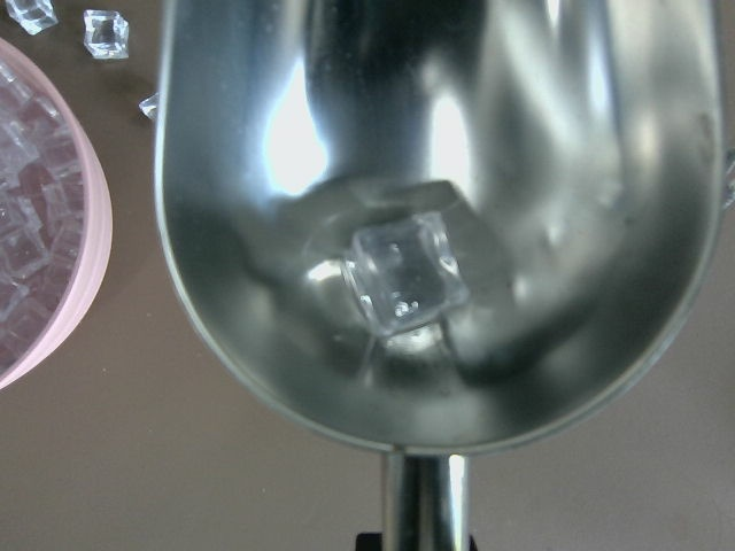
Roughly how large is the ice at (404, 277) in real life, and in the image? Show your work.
Physical size ≈ 2.7 cm
Opposite edges: (385, 223), (421, 324)
Size in pixels = √((421 − 385)² + (324 − 223)²) = 107 px
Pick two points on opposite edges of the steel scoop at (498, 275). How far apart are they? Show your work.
Physical size ≈ 12.7 cm
Opposite edges: (172, 275), (702, 275)
Size in pixels = 702 − 172 = 530 px
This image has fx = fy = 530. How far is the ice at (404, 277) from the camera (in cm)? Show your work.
Depth = focal length × physical size ÷ size in pixels = 530 × 2.7 ÷ 107 = 13.4 cm
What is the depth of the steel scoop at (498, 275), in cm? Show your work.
Depth = focal length × physical size ÷ size in pixels = 530 × 12.7 ÷ 530 = 12.7 cm
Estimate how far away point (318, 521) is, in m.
0.333
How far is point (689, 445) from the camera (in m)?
0.349
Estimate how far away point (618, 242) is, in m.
0.136
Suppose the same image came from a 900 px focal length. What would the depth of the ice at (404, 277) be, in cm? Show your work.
Depth = focal length × physical size ÷ size in pixels = 900 × 2.7 ÷ 107 = 22.7 cm
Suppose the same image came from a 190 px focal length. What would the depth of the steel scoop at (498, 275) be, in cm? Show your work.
Depth = focal length × physical size ÷ size in pixels = 190 × 12.7 ÷ 530 = 4.6 cm
